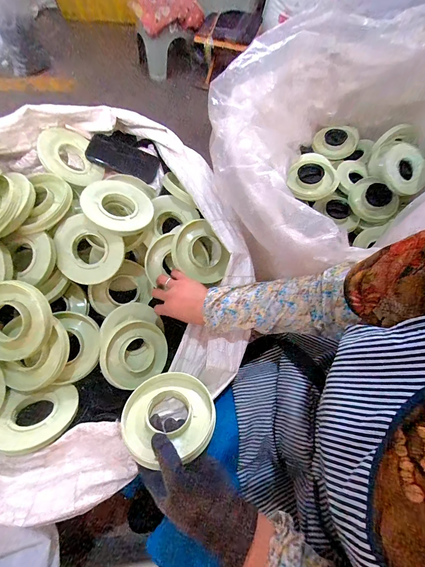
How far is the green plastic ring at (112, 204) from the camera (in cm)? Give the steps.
Opposite edges: (80, 207), (153, 208)
True size ≈ 14.3 cm
Apparent size = √((153 − 80)² + (208 − 207)²) = 73 px
Focal length ≈ 270 px
Depth = focal length × true size ÷ apparent size = 270 × 14.3 ÷ 73 = 52.9 cm
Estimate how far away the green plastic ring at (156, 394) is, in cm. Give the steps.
Opposite edges: (158, 374), (158, 470)
True size ≈ 13.9 cm
Apparent size = 470 − 374 = 96 px
Depth = focal length × true size ÷ apparent size = 270 × 13.9 ÷ 96 = 39.1 cm
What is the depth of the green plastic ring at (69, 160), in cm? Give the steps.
Opposite edges: (44, 168), (102, 168)
True size ≈ 12.5 cm
Apparent size = 102 − 44 = 58 px
Depth = focal length × true size ÷ apparent size = 270 × 12.5 ÷ 58 = 58.2 cm
